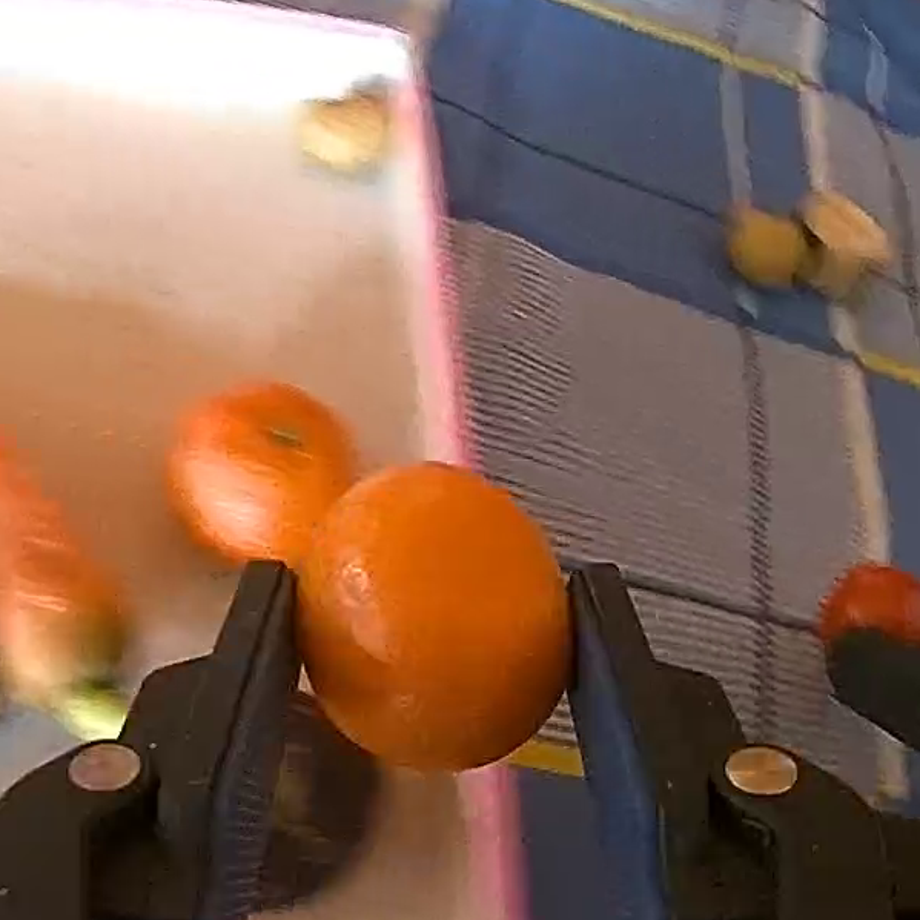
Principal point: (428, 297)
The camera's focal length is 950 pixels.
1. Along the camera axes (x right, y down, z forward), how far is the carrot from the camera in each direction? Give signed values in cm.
[-6.3, 5.0, 14.7]
